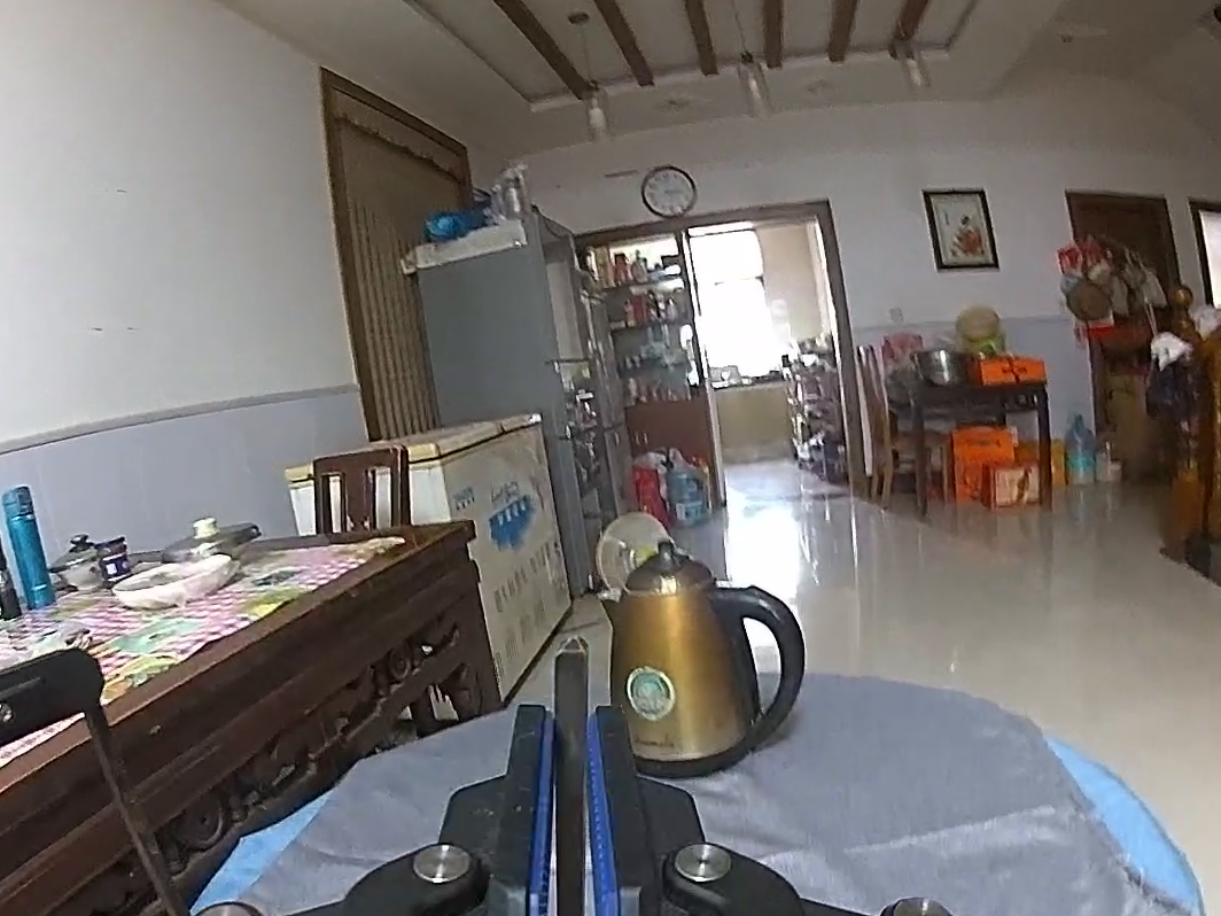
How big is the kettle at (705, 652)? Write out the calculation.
Actual size ≈ 21.3 cm
Endpoints: (698, 561), (716, 768)
Size in pixels = sqrt((716 - 698)^2 + (768 - 561)^2) = 208 px
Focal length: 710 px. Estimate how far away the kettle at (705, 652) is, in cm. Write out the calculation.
Depth = focal length * actual size / size in pixels = 710 * 21.3 / 208 = 72.7 cm
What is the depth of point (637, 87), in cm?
355.5
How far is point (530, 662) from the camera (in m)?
2.60
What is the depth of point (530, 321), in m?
3.06
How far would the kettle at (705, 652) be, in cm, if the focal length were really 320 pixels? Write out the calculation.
Depth = focal length * actual size / size in pixels = 320 * 21.3 / 208 = 32.8 cm
